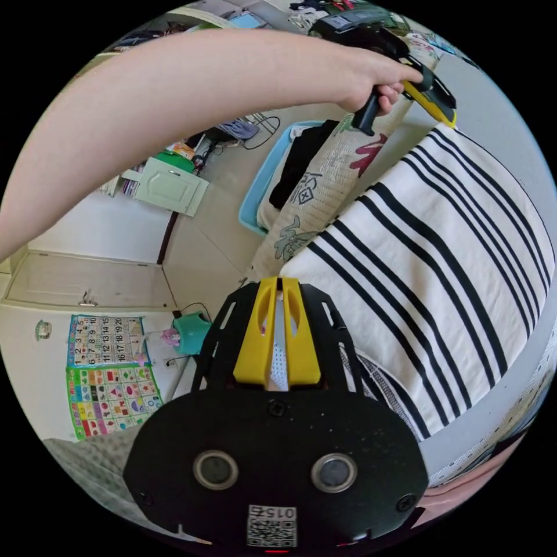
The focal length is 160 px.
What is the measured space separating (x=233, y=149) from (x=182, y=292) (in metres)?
2.10

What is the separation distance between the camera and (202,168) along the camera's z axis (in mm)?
2162

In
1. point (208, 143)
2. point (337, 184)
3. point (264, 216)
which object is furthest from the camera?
point (208, 143)

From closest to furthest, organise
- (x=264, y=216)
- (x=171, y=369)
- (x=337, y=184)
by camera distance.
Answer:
(x=337, y=184), (x=264, y=216), (x=171, y=369)

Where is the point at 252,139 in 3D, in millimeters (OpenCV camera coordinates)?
(-347, -1736, 1517)

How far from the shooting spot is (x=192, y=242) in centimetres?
201.7

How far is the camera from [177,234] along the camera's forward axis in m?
2.39

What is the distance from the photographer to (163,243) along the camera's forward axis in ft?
8.73

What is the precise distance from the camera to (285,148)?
2.638ft

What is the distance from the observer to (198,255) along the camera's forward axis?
1892 mm

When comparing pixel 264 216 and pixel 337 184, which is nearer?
pixel 337 184

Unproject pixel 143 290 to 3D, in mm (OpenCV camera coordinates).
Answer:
(-2162, 120, 2029)

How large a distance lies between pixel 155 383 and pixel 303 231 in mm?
1858

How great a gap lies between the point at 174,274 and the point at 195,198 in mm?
1245

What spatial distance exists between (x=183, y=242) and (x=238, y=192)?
4.194 feet

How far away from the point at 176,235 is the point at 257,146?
1.95 m

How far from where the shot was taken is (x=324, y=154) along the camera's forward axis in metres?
0.33

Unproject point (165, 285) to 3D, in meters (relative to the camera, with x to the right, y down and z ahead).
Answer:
(-1.972, 0.041, 2.398)

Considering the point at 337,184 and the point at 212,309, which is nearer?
the point at 337,184

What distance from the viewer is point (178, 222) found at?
242.4 cm

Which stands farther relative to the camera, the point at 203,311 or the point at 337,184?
the point at 203,311

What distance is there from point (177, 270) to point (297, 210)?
2501 mm

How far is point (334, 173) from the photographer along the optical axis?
0.30m
